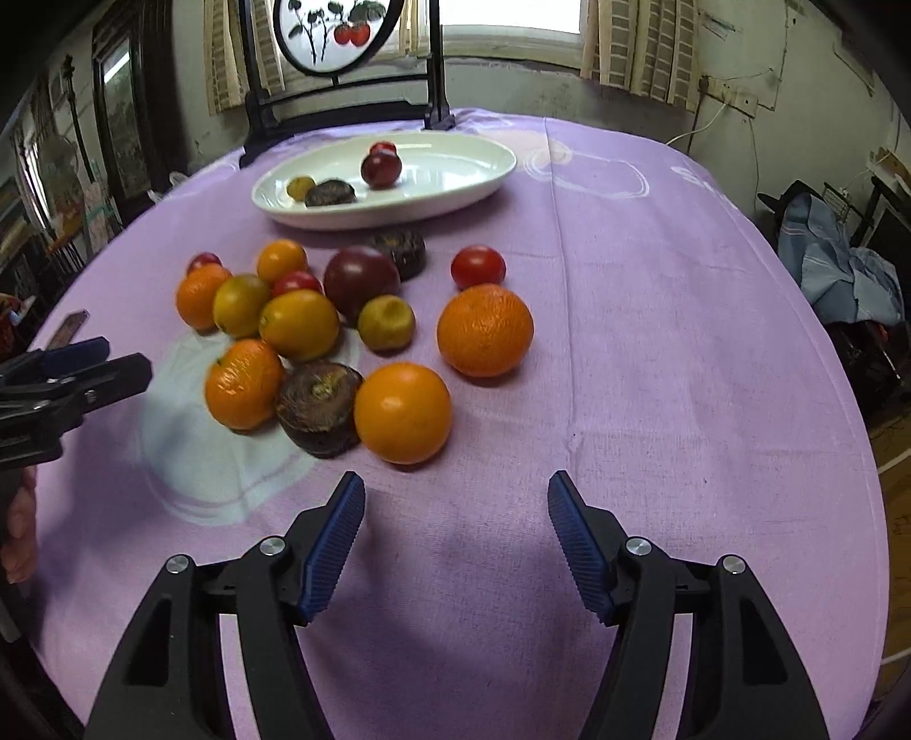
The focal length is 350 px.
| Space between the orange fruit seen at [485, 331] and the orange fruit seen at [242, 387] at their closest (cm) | 7 |
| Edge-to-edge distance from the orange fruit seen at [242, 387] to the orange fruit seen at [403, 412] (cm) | 4 |
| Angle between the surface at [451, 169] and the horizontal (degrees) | 4 |
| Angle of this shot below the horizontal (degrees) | 51 |
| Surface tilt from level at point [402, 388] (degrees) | 7 |
